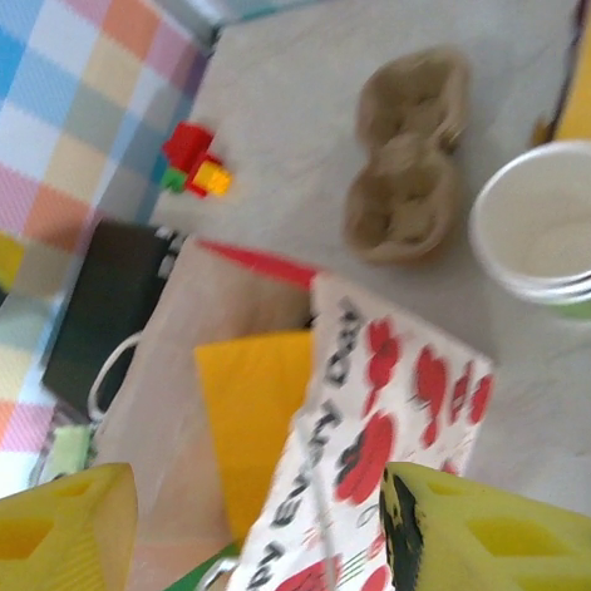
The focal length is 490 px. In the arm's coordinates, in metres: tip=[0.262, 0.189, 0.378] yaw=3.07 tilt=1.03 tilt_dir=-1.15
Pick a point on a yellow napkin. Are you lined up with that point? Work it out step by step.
Yellow napkin: pixel (252, 377)
Where the gripper would land, going straight down: (566, 501)
Offset right in the picture ≈ -0.139 m
Offset up in the picture ≈ 0.079 m
Picture right, in the arm's axes = (cos(yaw), sin(yaw)) = (cos(3.07), sin(3.07)) = (-0.997, 0.072)
Picture up, in the arm's axes = (-sin(yaw), cos(yaw)) = (-0.072, -0.997)
Move = offset right × picture right + offset up × picture up = -0.139 × (-0.997, 0.072) + 0.079 × (-0.072, -0.997) = (0.133, -0.089) m
Goal = tip + move = (0.262, 0.189) + (0.133, -0.089) = (0.395, 0.100) m
Distance to move = √(0.133² + (-0.089)²) = 0.160 m
Lined up (within 0.02 m)? 0.160 ≥ 0.02, so no
